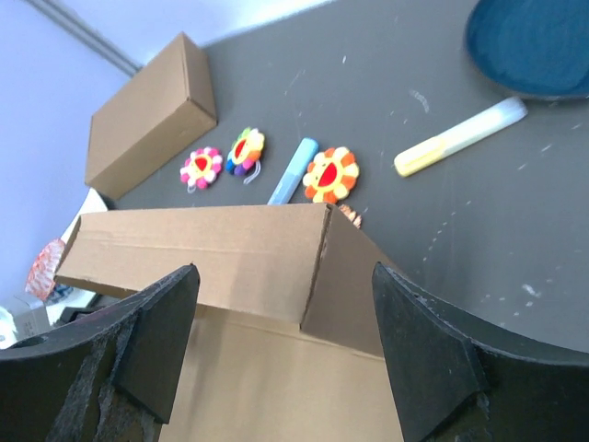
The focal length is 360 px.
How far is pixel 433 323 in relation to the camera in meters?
0.088

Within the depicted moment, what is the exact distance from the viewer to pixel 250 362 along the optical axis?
38.7cm

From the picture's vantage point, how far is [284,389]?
35.5 centimetres

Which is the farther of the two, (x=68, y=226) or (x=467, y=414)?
(x=68, y=226)

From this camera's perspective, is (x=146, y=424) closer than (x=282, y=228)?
Yes

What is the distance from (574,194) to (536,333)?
11.2 centimetres

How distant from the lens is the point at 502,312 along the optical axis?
0.277 m

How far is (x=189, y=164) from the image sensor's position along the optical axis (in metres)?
0.540

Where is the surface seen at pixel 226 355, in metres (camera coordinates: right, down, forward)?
(-0.076, 0.149, 0.407)

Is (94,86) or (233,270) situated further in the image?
(94,86)

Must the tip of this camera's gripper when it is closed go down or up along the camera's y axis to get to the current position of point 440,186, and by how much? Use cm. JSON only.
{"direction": "up", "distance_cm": 5.6}

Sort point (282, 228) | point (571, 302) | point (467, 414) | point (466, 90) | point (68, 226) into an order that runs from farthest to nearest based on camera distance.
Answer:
point (68, 226)
point (466, 90)
point (571, 302)
point (282, 228)
point (467, 414)

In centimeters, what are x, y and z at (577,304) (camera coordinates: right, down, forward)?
(20.1, 5.7, 25.3)

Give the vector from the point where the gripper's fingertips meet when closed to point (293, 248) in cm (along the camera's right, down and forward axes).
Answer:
(0.3, -0.8, 3.5)

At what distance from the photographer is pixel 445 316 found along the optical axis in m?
0.093

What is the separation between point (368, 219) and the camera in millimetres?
368

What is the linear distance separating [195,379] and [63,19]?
2.490ft

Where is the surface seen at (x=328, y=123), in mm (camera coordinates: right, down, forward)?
(41, -123, 444)

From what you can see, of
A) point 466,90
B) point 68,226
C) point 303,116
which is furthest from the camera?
point 68,226

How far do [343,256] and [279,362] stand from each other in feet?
0.717

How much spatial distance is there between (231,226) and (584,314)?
0.251m

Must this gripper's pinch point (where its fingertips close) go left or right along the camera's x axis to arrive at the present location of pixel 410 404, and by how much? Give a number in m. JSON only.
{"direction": "right", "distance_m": 0.037}

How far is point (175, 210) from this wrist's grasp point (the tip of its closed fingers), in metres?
0.137

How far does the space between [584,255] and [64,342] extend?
32.0 cm

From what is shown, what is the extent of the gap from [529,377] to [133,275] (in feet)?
0.790

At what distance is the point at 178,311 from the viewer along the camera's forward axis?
12.1cm

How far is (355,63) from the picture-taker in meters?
0.454
